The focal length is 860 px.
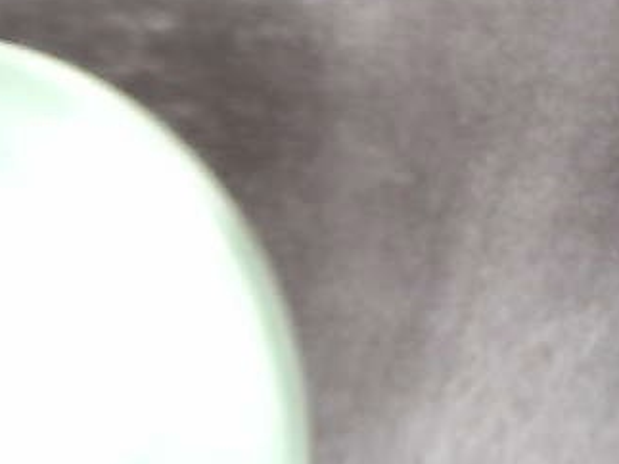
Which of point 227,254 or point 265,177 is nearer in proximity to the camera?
point 227,254

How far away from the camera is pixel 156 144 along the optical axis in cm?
13.6

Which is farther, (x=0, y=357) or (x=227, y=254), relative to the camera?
(x=0, y=357)

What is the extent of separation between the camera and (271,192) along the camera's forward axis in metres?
0.19

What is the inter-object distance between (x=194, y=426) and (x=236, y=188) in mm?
52

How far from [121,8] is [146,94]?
0.064ft

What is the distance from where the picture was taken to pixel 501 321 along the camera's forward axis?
7.07 inches

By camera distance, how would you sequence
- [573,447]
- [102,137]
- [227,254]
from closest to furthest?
1. [227,254]
2. [102,137]
3. [573,447]

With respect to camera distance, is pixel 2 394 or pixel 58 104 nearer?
pixel 58 104

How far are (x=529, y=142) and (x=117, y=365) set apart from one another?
0.10 metres

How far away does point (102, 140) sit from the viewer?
0.16m

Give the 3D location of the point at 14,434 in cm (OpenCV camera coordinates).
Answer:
(-6.8, 4.7, 19.4)

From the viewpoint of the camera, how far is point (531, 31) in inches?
7.12

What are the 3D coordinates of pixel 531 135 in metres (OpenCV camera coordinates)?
(0.045, -0.019, 0.180)

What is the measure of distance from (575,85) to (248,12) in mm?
69

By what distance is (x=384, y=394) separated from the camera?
0.598 ft

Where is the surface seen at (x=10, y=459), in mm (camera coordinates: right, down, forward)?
(-69, 52, 194)

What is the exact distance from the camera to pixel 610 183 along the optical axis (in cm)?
17.8

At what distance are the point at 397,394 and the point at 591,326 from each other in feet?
0.13

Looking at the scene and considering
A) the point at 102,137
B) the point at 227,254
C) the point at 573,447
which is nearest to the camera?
the point at 227,254

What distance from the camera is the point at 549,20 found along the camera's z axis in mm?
181

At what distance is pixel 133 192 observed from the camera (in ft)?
0.58

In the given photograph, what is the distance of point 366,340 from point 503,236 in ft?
0.12
